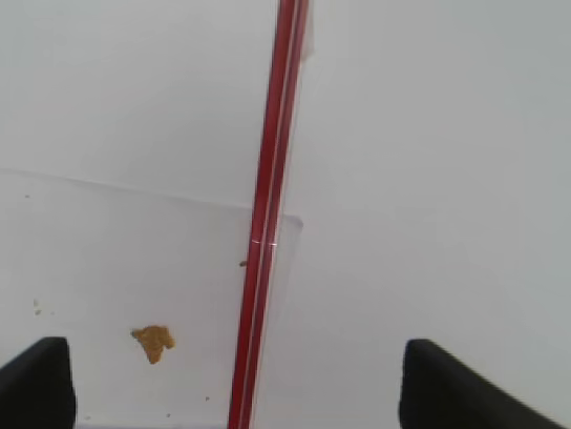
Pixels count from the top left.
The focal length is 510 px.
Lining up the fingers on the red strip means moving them 2 cm to the right and 8 cm up.
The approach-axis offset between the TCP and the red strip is 10 cm.
